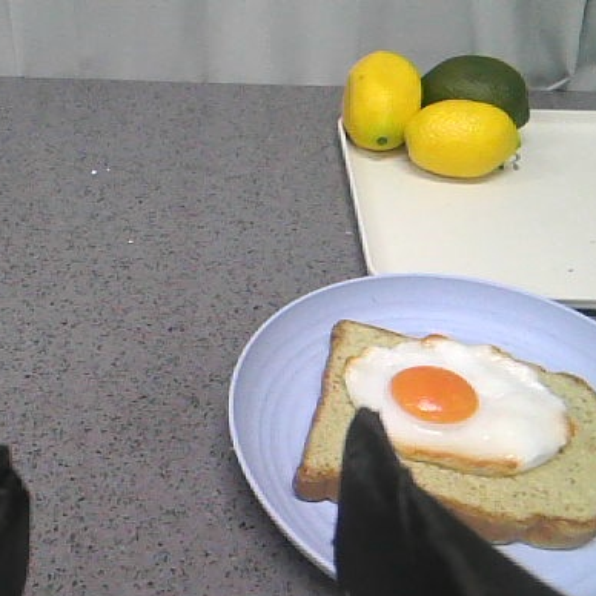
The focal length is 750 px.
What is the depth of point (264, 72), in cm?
71.5
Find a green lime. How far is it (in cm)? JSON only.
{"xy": [461, 77], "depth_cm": 57.0}
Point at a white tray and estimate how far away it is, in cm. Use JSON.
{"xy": [581, 226], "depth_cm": 53.4}
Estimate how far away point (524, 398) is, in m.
0.36
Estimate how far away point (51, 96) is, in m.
0.70
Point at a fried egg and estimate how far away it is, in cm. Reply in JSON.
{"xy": [464, 407], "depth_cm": 35.0}
